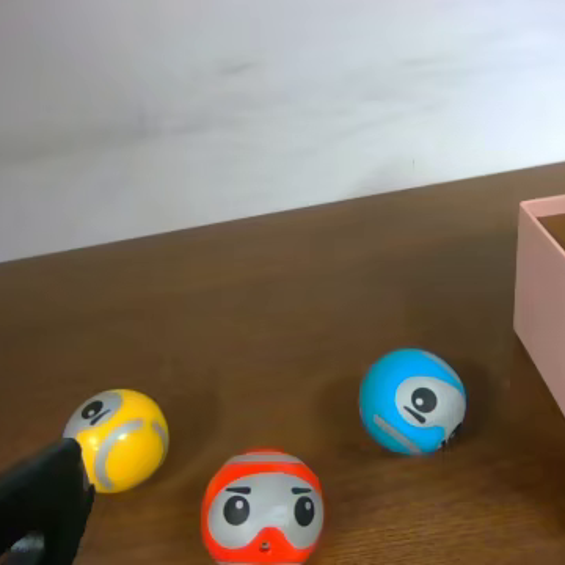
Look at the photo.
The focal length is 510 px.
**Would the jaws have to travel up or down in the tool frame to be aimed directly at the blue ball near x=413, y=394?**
down

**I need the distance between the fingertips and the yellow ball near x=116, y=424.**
~221 mm

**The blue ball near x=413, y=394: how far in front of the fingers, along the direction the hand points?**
~141 mm

